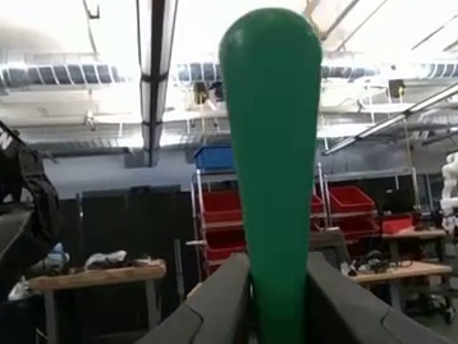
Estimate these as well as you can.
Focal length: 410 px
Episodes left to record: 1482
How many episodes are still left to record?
1482 episodes

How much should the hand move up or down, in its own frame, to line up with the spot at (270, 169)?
3.5cm up

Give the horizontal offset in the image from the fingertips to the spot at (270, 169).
0.4cm left

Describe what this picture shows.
A long green object with a rounded end stands between dark gripper fingers in a workshop with wooden-topped tables, shelves of red bins and exposed ducts on the ceiling.

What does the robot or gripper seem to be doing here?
It seems to be holding up a long green object in its gripper.

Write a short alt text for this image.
Gripper camera view of a rounded green object in a workshop.

